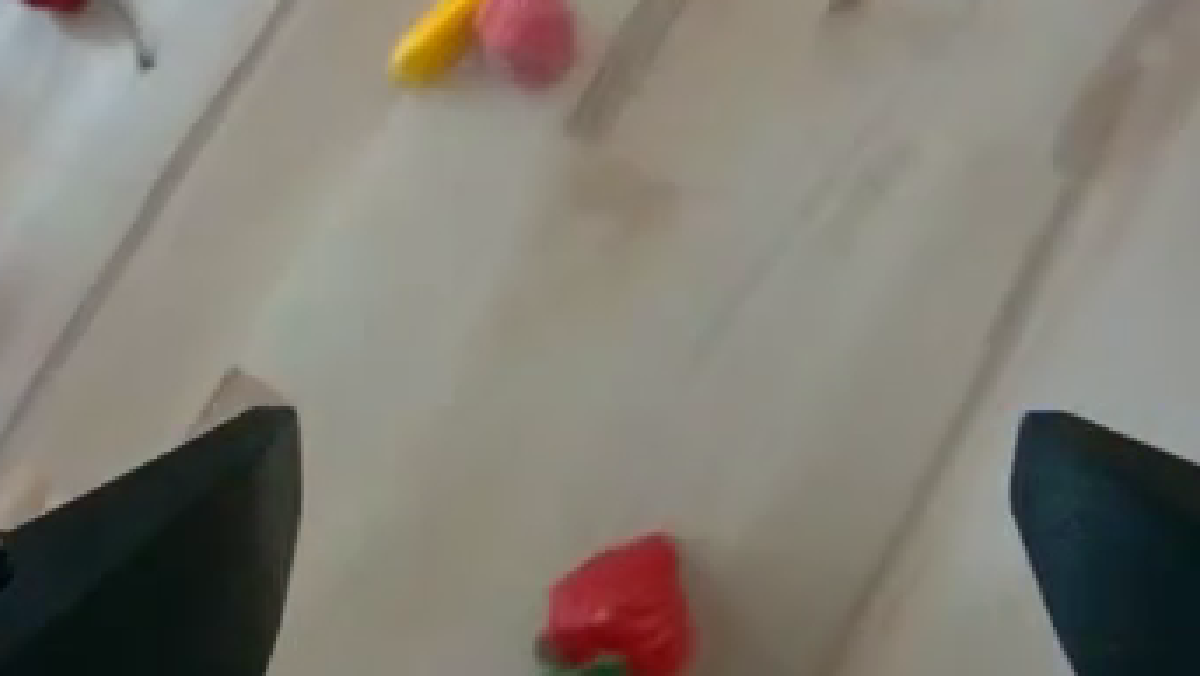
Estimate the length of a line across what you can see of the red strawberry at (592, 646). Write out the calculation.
Real size ≈ 3.1 cm
Edge pixels: (543, 632), (684, 673)
Size in the image = √((684 − 543)² + (673 − 632)²) = 147 px
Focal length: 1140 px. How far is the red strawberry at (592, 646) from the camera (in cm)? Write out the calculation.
Distance from the camera = focal length × real size / size in the image = 1140 × 3.1 / 147 = 24.0 cm
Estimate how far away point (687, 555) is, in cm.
26.3
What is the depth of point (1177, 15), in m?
0.27
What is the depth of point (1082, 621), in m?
0.10
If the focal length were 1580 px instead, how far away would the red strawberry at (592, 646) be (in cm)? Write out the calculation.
Distance from the camera = focal length × real size / size in the image = 1580 × 3.1 / 147 = 33.3 cm
